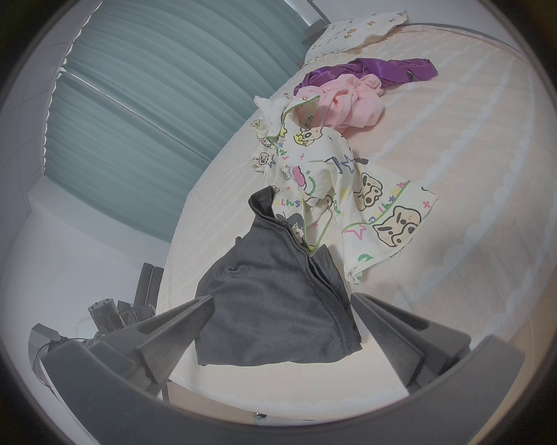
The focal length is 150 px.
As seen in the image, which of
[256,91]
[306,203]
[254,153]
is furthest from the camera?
[256,91]

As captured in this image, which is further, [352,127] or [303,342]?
[352,127]

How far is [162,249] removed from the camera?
6.670ft

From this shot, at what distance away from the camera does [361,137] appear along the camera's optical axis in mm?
205

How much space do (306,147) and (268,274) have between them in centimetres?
16.6

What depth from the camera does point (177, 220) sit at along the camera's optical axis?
1960 millimetres

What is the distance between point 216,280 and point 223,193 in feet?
1.156

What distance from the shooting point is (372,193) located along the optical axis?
0.156 meters

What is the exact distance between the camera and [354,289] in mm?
134

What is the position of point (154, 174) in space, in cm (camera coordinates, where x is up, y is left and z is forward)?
(56.4, 145.4, 140.8)

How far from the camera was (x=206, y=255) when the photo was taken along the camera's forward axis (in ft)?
1.350

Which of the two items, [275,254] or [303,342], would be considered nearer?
[303,342]

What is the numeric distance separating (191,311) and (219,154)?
1233mm

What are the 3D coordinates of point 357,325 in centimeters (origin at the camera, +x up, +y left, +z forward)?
(-9.7, -7.5, 11.5)

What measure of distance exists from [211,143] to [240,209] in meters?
1.396

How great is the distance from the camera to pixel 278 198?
0.643 feet

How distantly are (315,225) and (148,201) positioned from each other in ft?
7.509

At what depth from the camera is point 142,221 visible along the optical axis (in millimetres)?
1772

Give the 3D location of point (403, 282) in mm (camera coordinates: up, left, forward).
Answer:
(-53, -113, 105)

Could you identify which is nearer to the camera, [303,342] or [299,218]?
[303,342]

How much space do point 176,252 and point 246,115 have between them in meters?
1.343

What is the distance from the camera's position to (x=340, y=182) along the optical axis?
148mm

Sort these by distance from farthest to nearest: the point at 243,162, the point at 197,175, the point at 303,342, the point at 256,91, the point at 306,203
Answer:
the point at 197,175 > the point at 256,91 > the point at 243,162 > the point at 306,203 > the point at 303,342
